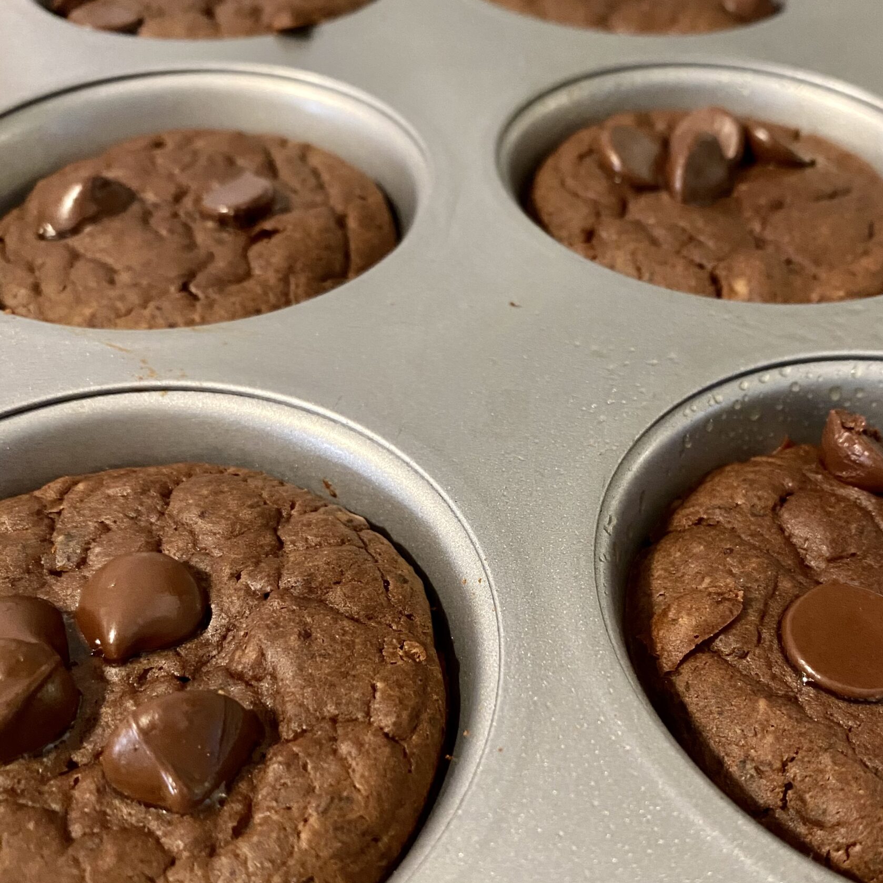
Roughly how long would you say the chocolate chip seen at x=181, y=748 is, in cm? -> 1.5
I'd like the distance from the camera to the chocolate muffin seen at x=726, y=209. Use cm. -> 19.2
Roughly how far is the chocolate chip seen at x=181, y=748 from the chocolate muffin seen at x=726, y=209 in the actual scene, in cm? -> 11.5
Checking: how far is the round chocolate disc from my camera right now, in cm? -> 13.6
